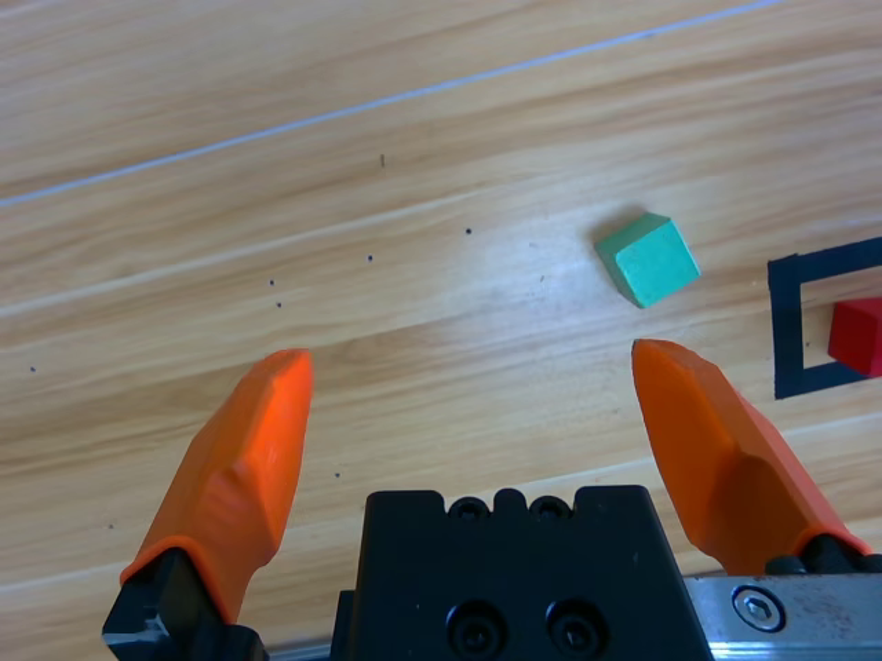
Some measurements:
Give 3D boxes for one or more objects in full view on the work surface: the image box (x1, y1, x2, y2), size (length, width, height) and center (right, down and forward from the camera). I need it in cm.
1. green cube: [595, 213, 700, 308], [4.5, 4.4, 4.2], [12.4, -4.5, 33.9] cm

